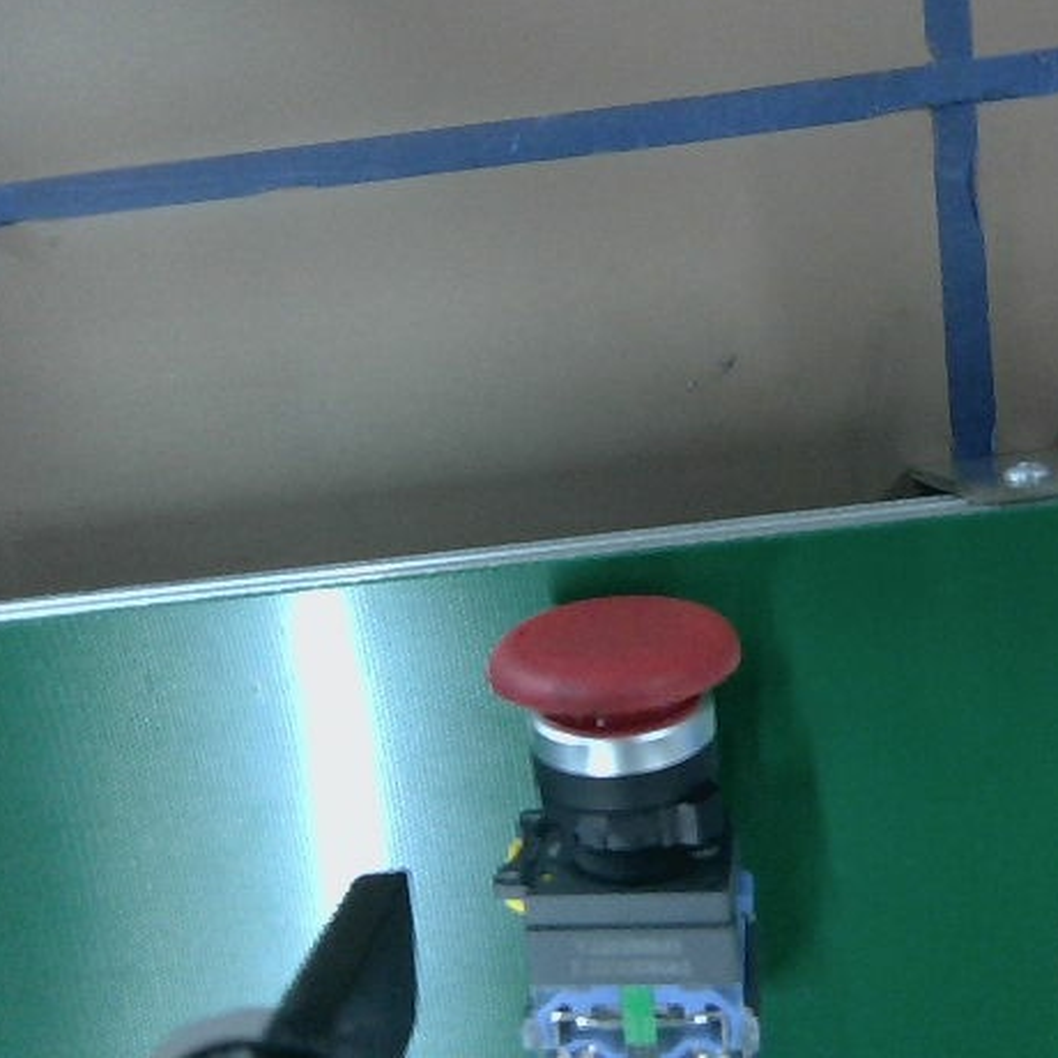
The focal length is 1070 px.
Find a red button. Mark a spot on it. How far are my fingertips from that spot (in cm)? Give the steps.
Where the fingertips would meet: at (731, 891), depth ≈ 16.0 cm
Red button: at (606, 665), depth ≈ 16.4 cm
Ahead = object depth − fingertip depth = 16.4 − 16.0 = 0.4 cm
Right of the fingertips ≈ -1.9 cm
Down from the fingertips ≈ -3.3 cm
Straight-line distance = √(ahead² + right² + down²) = √(0.4² + (-1.9)² + (-3.3)²) = 3.8 cm
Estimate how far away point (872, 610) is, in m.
0.18
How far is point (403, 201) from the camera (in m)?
0.26
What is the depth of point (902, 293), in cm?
24.7
